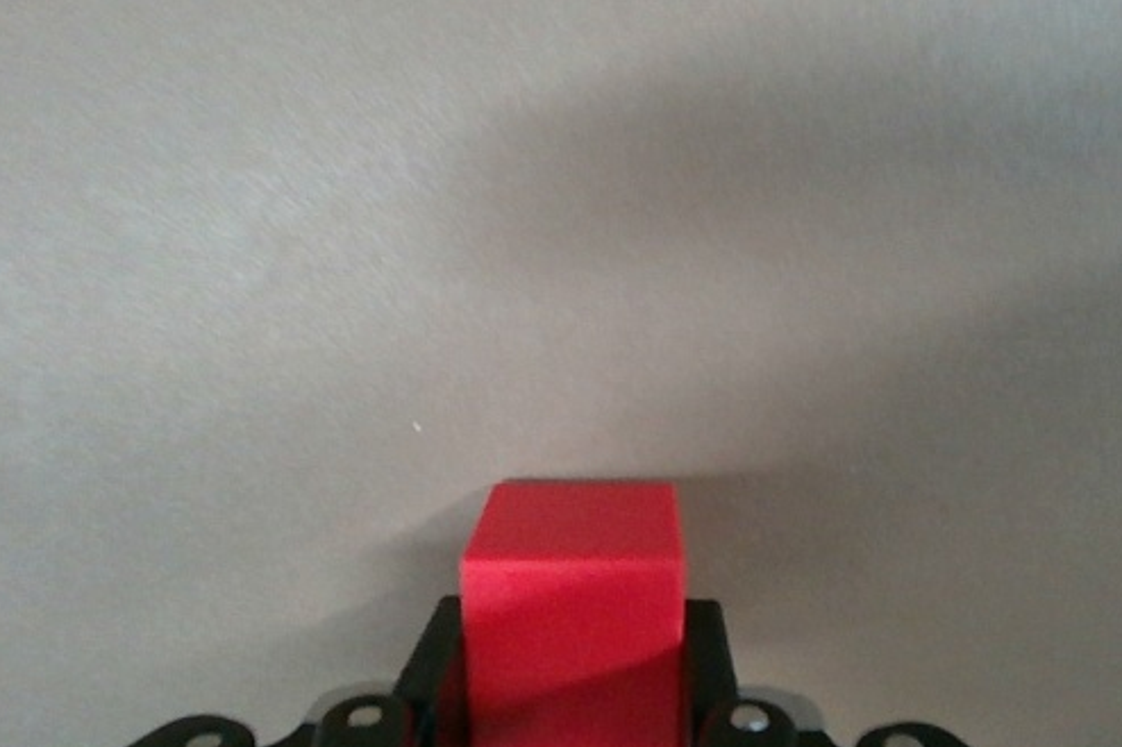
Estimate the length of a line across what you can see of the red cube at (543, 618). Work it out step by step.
Real span ≈ 3.5 cm
Edges: (462, 618), (684, 618)
Span in the image = 684 - 462 = 222 px
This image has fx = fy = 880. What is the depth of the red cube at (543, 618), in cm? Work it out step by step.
Distance = focal length · real span / span in the image = 880 · 3.5 / 222 = 13.9 cm
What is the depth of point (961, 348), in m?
0.17
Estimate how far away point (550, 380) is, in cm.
16.8
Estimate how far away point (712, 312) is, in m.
0.17
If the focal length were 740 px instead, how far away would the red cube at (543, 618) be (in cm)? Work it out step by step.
Distance = focal length · real span / span in the image = 740 · 3.5 / 222 = 11.7 cm
